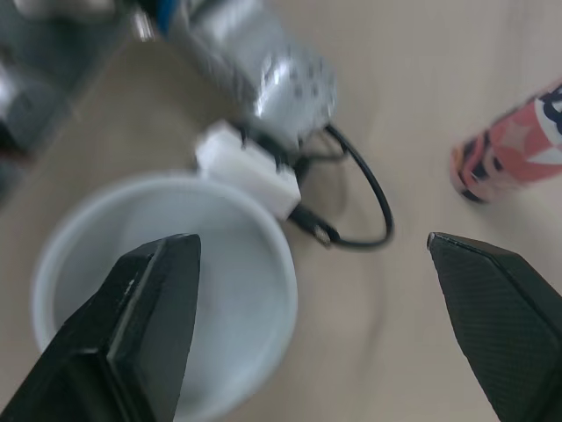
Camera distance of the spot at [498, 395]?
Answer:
About 7.0 cm
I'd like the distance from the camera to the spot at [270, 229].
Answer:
About 9.8 cm
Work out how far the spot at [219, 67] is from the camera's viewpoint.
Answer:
About 22.0 cm
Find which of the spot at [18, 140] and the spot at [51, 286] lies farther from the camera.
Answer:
The spot at [18, 140]
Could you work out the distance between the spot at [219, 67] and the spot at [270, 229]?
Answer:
About 16.0 cm
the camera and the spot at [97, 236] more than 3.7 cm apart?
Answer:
Yes
